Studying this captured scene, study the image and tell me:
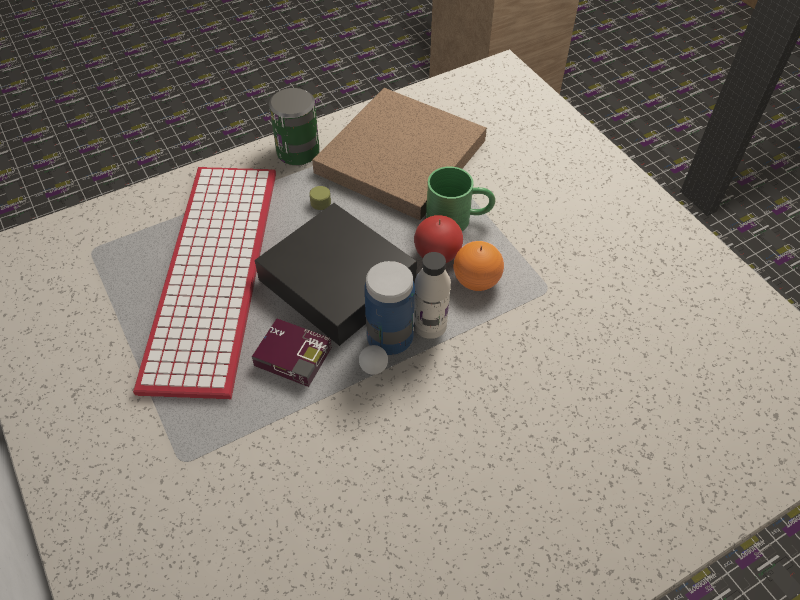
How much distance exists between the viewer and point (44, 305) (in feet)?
3.723

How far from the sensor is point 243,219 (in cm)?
121.7

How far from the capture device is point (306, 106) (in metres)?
1.242

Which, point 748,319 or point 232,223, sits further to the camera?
point 232,223

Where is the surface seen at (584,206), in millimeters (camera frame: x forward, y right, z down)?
(1263, 300, -152)

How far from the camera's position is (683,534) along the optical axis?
931mm

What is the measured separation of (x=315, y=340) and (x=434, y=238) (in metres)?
0.231

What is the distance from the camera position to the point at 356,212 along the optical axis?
4.103 feet

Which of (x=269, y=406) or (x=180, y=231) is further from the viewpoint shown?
(x=180, y=231)

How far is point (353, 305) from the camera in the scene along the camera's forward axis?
1076mm

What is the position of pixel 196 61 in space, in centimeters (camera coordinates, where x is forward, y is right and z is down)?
(302.4, -79.3, -92.9)

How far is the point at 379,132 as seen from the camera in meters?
1.322

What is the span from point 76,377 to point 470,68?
902 mm

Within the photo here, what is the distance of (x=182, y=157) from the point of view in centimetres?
269.1

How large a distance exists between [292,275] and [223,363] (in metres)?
0.158

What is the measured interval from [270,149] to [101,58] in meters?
2.052

